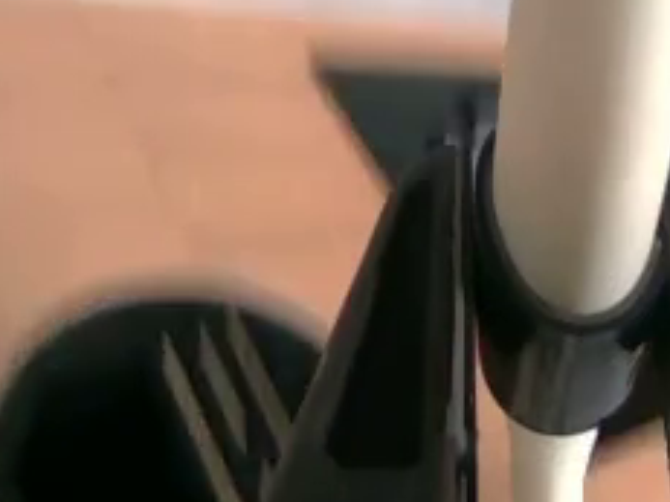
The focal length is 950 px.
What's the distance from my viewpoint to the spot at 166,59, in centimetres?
Approx. 76.6 centimetres

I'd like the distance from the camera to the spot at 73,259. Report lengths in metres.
Approx. 0.603 metres

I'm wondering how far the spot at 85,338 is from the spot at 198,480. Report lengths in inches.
Approx. 2.3 inches

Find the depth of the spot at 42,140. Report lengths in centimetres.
Approx. 65.5 centimetres

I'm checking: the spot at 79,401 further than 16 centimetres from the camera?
Yes

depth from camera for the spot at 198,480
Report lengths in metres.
Approx. 0.307 metres

